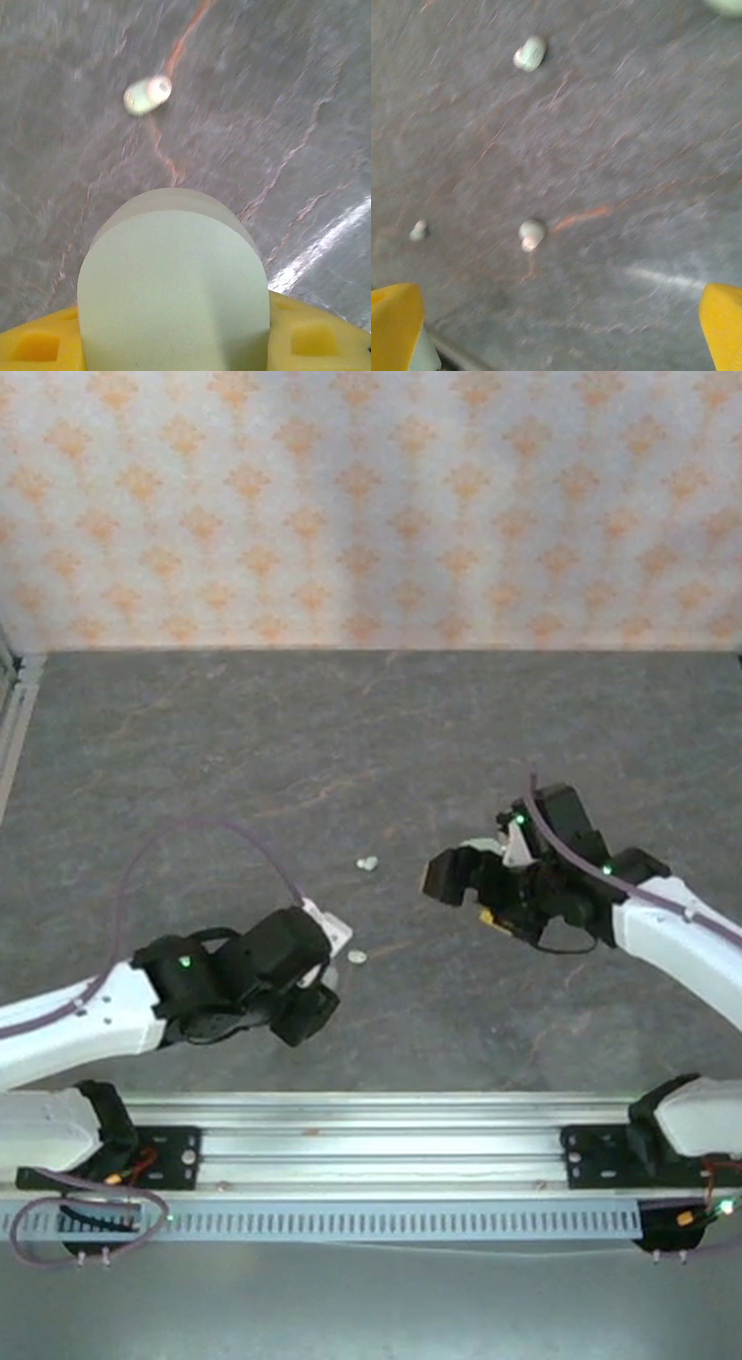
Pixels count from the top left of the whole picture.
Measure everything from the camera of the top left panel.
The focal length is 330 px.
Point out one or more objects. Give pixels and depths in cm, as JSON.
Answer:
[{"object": "pale mint charging case", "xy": [175, 288], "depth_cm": 6.6}]

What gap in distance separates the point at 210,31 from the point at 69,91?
3.34 inches

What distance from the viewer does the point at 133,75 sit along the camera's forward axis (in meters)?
0.180

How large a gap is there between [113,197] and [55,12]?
108 mm

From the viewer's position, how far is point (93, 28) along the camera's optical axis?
0.180m

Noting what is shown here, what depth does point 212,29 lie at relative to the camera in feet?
0.605

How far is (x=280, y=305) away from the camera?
0.266 ft

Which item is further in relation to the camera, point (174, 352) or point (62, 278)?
point (62, 278)

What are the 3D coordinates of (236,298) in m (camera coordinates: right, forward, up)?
(0.010, 0.068, -0.023)

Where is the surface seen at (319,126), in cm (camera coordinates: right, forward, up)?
(7.3, 18.5, 3.3)

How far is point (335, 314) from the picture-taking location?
0.177 meters

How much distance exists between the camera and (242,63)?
184 mm

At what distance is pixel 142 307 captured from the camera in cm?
6.6

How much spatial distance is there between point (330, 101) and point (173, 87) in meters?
0.087

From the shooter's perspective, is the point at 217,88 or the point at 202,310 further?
the point at 217,88

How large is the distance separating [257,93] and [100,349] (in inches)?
6.11

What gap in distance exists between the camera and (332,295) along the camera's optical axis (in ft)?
0.587

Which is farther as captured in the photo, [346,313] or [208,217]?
[346,313]
